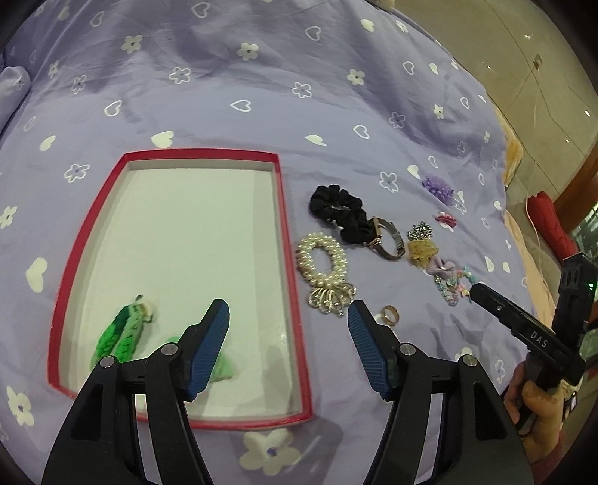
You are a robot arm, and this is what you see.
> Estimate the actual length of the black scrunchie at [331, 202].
about 92 mm
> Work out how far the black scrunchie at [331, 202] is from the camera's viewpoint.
about 278 mm
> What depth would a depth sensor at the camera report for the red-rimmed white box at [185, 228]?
about 223 mm
